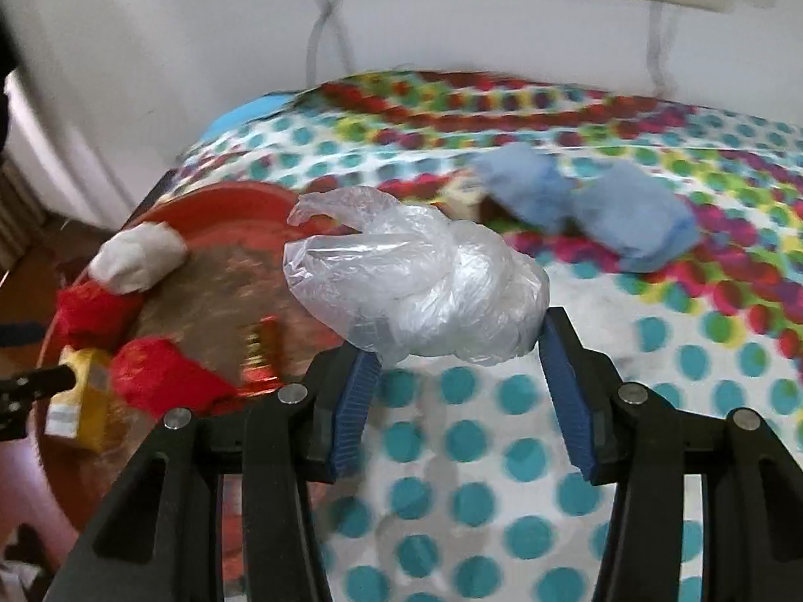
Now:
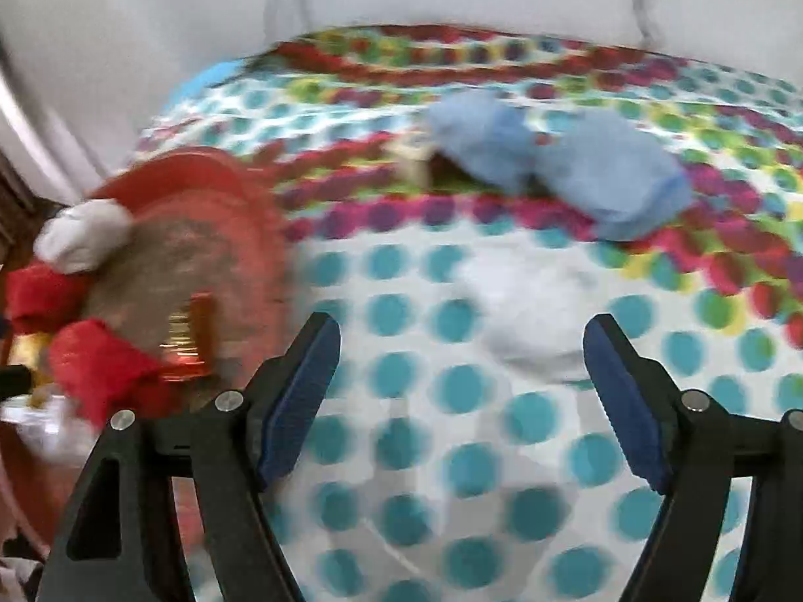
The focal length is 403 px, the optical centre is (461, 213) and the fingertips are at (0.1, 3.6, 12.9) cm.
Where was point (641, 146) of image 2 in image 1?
[656, 191]
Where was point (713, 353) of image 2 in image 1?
[716, 363]
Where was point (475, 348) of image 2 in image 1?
[526, 360]
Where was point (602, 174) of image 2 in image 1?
[625, 216]
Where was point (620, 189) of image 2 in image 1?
[640, 229]
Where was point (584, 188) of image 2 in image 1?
[610, 228]
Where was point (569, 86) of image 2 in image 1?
[592, 134]
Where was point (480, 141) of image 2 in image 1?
[527, 191]
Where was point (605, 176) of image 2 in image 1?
[627, 218]
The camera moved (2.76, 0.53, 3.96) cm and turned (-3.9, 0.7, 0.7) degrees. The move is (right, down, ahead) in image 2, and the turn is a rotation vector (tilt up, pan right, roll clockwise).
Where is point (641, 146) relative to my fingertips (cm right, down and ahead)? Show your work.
Same point in image 1: (656, 191)
Lens distortion: too large to triangulate
Depth by eye: about 20.7 cm
Right of the camera: about 10.0 cm
Down from the camera: about -3.8 cm
From the fingertips = (right, down, depth) - fingertips = (10.0, -3.8, 20.7) - (0.1, 3.6, 12.9) = (9.9, -7.4, 7.8) cm
Is that point where the fingertips would close? no
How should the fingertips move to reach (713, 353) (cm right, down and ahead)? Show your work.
Same point in image 1: (716, 363)
Lens distortion: too large to triangulate
Depth by eye: about 15.8 cm
Right of the camera: about 12.1 cm
Down from the camera: about 6.8 cm
From the fingertips = (right, down, depth) - fingertips = (12.1, 6.8, 15.8) - (0.1, 3.6, 12.9) = (12.0, 3.2, 2.9) cm
Is that point where the fingertips would close? no
